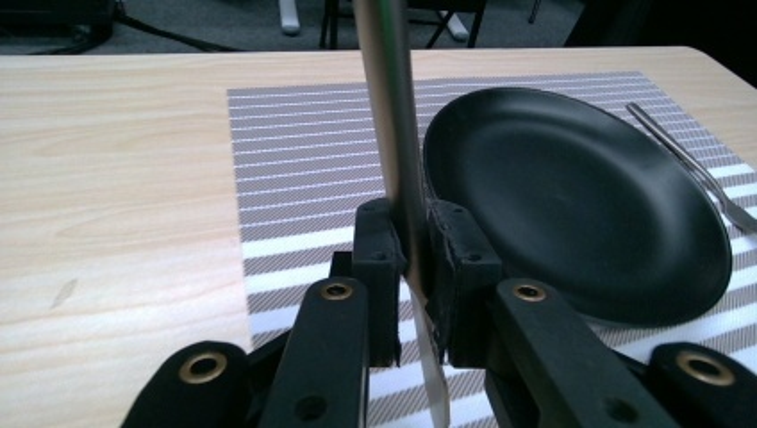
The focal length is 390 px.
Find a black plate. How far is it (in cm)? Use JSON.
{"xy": [597, 218], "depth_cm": 27.3}
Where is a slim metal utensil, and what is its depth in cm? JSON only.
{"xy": [736, 214], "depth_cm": 30.7}
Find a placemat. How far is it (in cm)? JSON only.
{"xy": [306, 156], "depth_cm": 28.0}
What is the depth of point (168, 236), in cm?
22.5
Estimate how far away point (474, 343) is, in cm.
8.2
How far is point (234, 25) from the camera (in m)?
1.545
